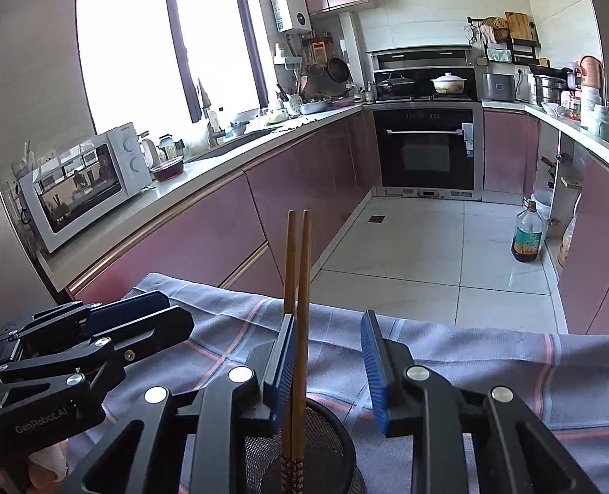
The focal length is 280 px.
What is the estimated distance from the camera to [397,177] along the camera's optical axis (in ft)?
7.089

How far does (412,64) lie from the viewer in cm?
193.0

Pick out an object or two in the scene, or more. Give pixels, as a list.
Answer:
- black mesh holder (312, 486)
- checked cloth (556, 385)

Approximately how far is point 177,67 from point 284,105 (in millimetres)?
886

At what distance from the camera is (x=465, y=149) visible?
173.5cm

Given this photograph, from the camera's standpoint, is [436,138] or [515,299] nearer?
[515,299]

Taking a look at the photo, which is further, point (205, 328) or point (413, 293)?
point (413, 293)

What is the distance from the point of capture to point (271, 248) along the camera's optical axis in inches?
46.94

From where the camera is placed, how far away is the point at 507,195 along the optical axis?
1726mm

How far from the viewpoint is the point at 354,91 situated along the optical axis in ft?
7.208

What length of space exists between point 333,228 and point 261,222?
2.324 feet

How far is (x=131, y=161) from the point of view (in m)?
0.783

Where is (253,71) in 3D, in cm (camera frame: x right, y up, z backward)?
(-43.6, 139.7, -192.8)

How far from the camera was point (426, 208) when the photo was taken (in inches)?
78.12

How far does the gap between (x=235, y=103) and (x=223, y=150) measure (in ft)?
2.341

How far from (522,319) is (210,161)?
148.3 cm

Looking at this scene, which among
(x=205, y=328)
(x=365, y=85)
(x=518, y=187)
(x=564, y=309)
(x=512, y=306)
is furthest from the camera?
(x=365, y=85)

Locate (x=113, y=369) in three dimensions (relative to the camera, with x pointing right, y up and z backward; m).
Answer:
(-0.078, -0.048, -0.087)
